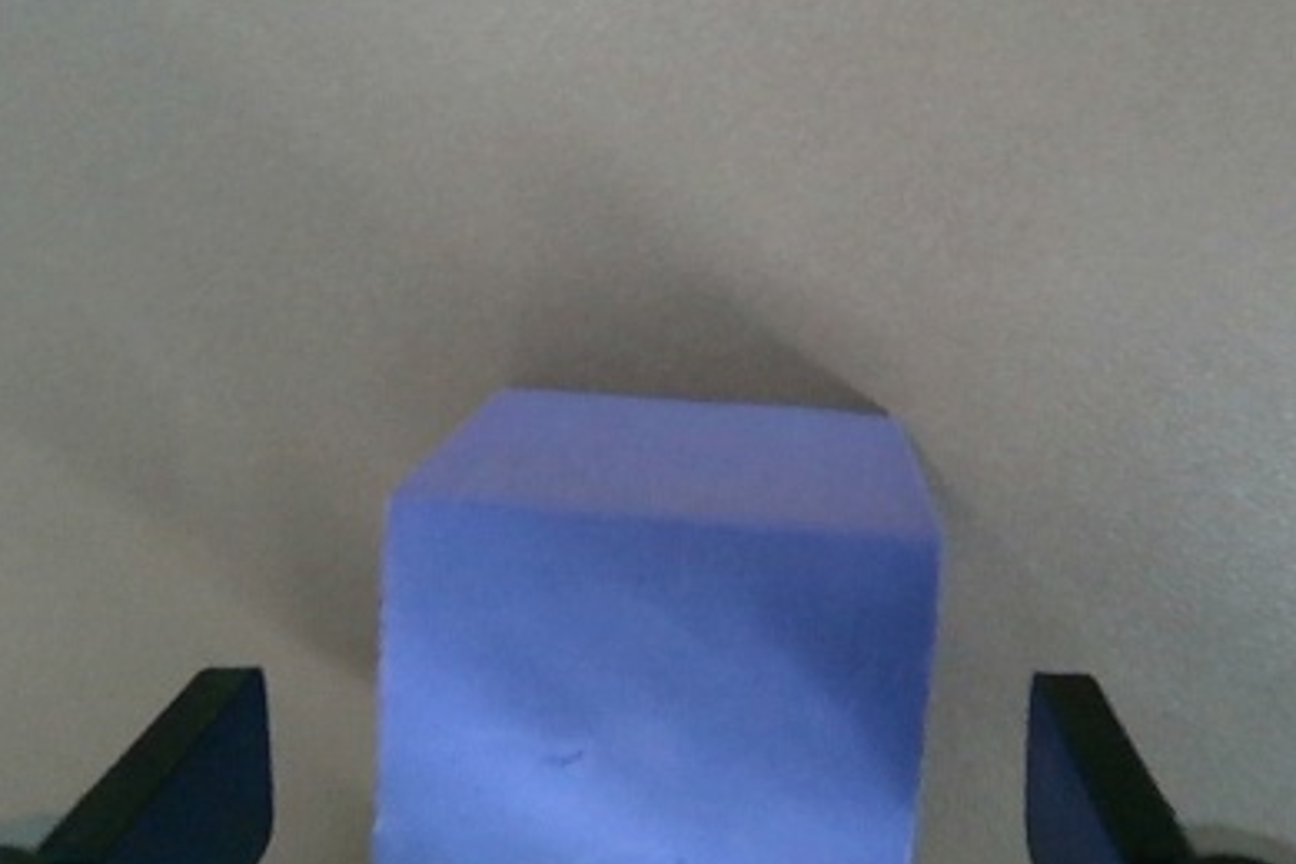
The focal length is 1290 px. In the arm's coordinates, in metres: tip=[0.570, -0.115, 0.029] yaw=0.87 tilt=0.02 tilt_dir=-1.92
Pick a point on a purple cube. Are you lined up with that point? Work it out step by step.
Purple cube: at (656, 762)
Going straight down, the gripper lands at: (647, 747)
Error right in the picture ≈ 0.003 m
Error up in the picture ≈ 0.010 m
Picture right, in the arm's axes = (cos(yaw), sin(yaw)) = (cos(0.87), sin(0.87)) = (0.645, 0.764)
Picture up, in the arm's axes = (-sin(yaw), cos(yaw)) = (-0.764, 0.645)
Move = error right · picture right + error up · picture up = 0.003 · (0.645, 0.764) + 0.010 · (-0.764, 0.645) = (-0.006, 0.009) m
New position = tip + move = (0.570, -0.115) + (-0.006, 0.009) = (0.564, -0.106) m
Length of the move = √((-0.006)² + 0.009²) = 0.011 m
Lined up (within 0.02 m)? 0.011 < 0.02, so yes
